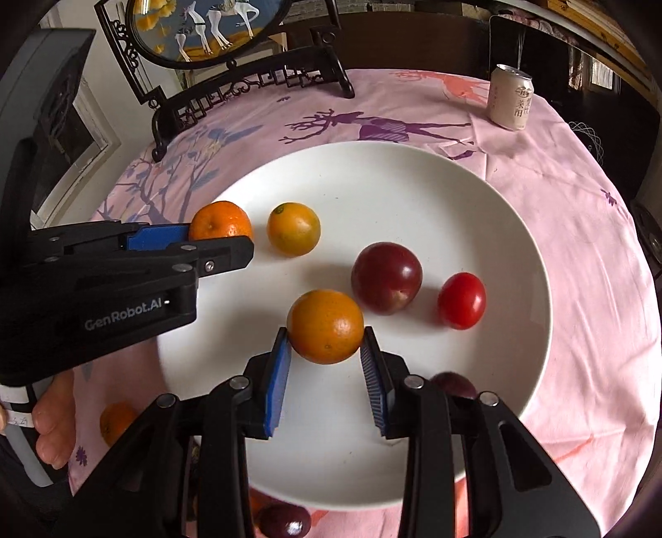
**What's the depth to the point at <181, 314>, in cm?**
7.1 cm

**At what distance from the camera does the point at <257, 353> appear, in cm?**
15.0 cm

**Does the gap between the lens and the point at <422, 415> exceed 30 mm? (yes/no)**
yes

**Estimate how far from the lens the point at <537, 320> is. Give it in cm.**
10.4 cm

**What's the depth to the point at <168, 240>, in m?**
0.132 m

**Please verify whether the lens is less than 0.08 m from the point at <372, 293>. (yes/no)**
no

